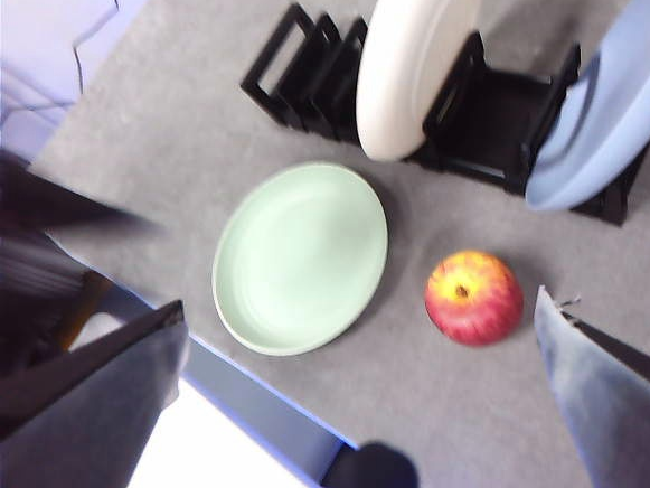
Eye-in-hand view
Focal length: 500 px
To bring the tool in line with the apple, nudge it right.
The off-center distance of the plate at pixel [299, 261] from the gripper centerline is 6.9 centimetres to the left.
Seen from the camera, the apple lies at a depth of 37.0 centimetres.
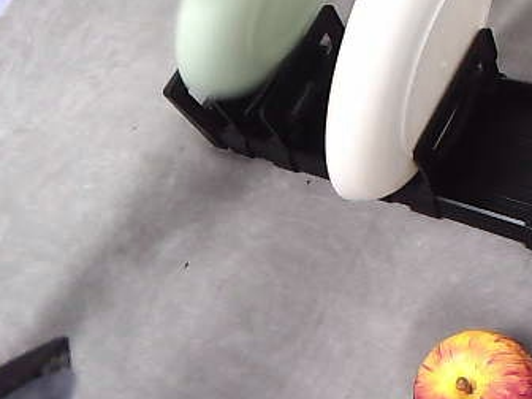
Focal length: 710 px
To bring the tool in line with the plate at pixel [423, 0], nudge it right.
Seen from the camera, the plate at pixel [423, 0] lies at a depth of 36.6 centimetres.
